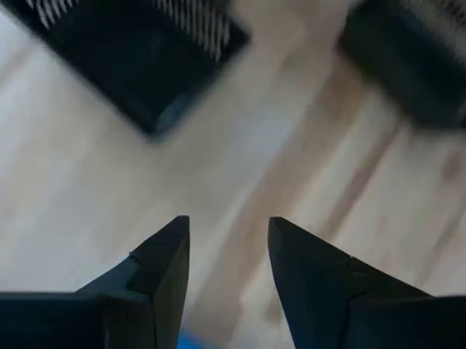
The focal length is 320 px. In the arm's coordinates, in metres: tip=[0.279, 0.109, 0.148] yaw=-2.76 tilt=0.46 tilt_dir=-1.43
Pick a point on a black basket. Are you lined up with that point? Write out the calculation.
Black basket: at (149, 47)
Where the gripper would land: (196, 217)
Error right in the picture ≈ -0.043 m
Error up in the picture ≈ 0.150 m
Picture right, in the arm's axes = (cos(yaw), sin(yaw)) = (cos(-2.76), sin(-2.76)) = (-0.928, -0.372)
Picture up, in the arm's axes = (-sin(yaw), cos(yaw)) = (0.372, -0.928)
Move = error right × picture right + error up × picture up = -0.043 × (-0.928, -0.372) + 0.150 × (0.372, -0.928) = (0.096, -0.123) m
Target = tip + move = (0.279, 0.109) + (0.096, -0.123) = (0.375, -0.014) m
Length of the move = √(0.096² + (-0.123)²) = 0.156 m
Lined up (within 0.02 m)? 0.156 ≥ 0.02, so no
